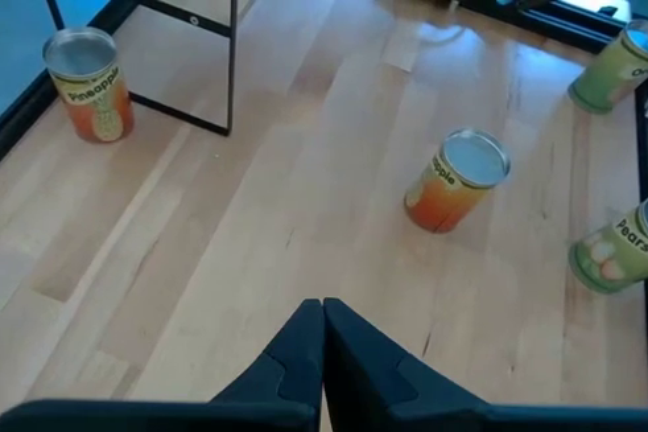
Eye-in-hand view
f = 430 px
### real length of the orange can at (x=466, y=171)?
4.5 in.

### Identify the one closer to the camera: the orange can at (x=466, y=171) or the green can at (x=642, y=48).
The orange can.

### need width of the orange can at (x=466, y=171)
2.4 in.

